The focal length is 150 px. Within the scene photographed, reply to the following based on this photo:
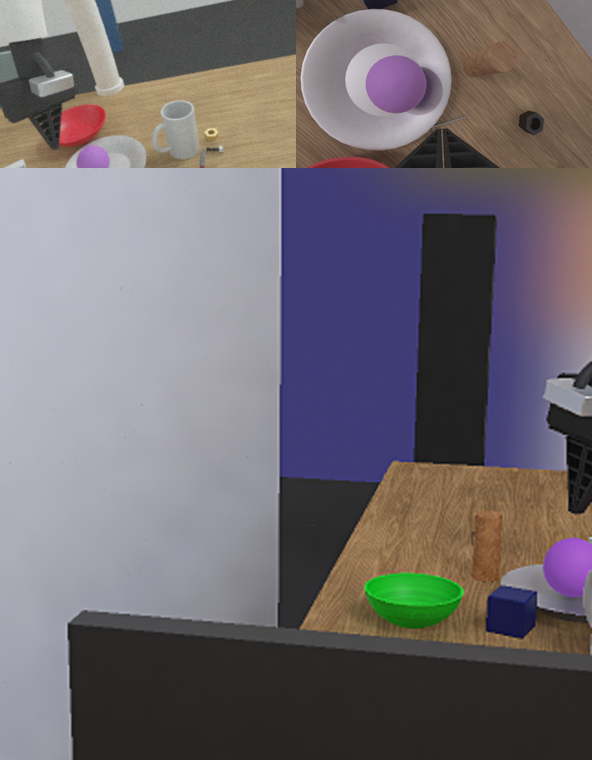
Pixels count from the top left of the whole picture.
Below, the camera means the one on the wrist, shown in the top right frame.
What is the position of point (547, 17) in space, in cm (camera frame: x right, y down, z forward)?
(18.5, -11.9, 26.3)

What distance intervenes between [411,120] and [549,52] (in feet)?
0.862

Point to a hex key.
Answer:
(447, 122)

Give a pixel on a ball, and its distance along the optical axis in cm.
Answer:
(395, 84), 14.0 cm

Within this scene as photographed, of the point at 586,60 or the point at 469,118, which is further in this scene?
the point at 586,60

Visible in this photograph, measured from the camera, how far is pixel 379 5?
19.7 centimetres

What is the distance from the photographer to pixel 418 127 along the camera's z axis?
197 millimetres

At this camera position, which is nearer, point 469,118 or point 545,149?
point 469,118

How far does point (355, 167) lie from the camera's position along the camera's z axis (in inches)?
7.44

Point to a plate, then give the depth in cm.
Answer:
[349,68], 19.3 cm

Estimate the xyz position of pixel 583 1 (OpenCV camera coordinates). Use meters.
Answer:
(0.387, -0.228, 0.407)

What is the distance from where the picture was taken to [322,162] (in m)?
0.154

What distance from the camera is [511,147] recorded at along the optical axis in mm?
245

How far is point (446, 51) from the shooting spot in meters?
0.225

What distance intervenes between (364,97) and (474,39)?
18.2 cm

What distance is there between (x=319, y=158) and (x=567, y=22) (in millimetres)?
697

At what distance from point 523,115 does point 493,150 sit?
0.246ft

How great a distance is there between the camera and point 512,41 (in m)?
0.248

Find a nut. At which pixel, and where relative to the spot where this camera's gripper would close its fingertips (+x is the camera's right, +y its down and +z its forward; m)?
(535, 124), offset (0.155, 0.019, 0.113)

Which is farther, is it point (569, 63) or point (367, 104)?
point (569, 63)

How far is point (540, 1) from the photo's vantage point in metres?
0.261
